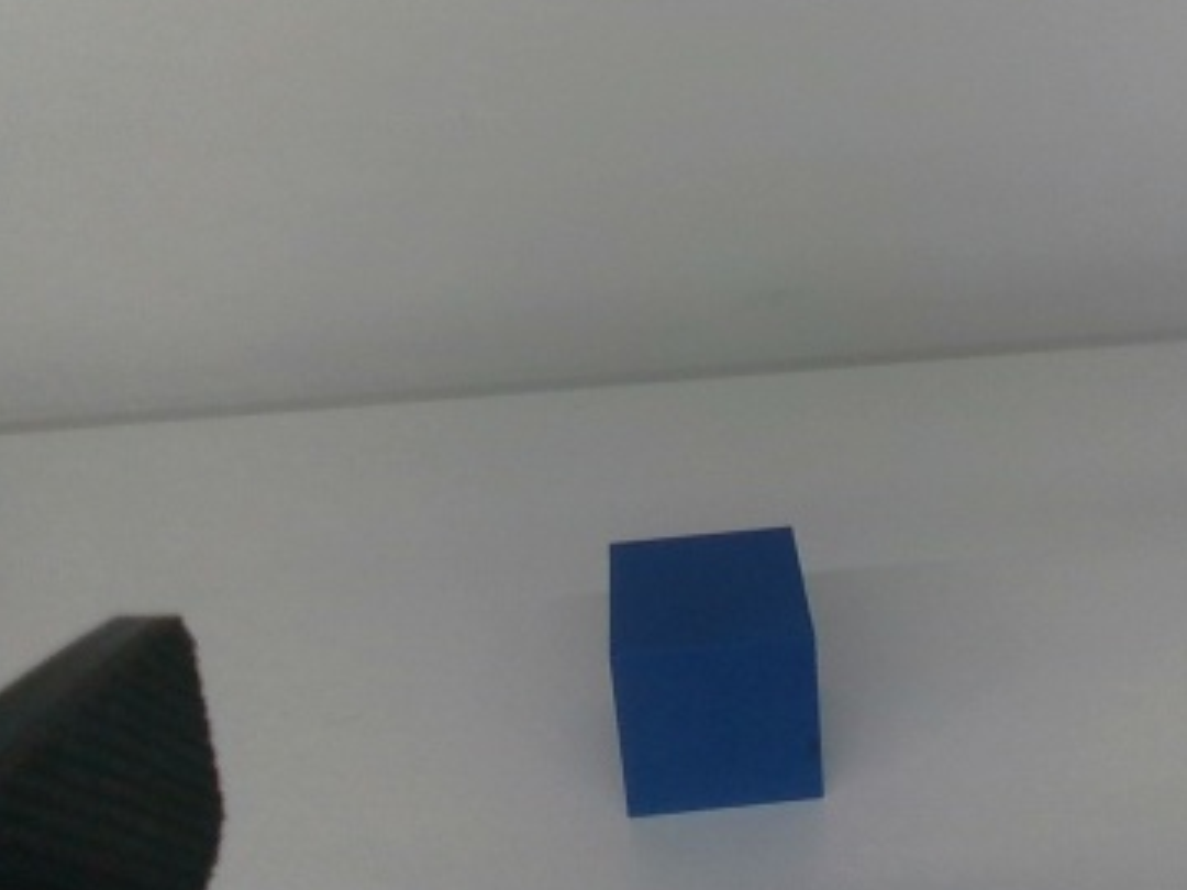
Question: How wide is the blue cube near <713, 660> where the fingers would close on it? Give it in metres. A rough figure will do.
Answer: It's about 0.05 metres across.

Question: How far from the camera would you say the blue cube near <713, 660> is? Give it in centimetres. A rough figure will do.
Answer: The camera is 35 centimetres from the blue cube near <713, 660>.

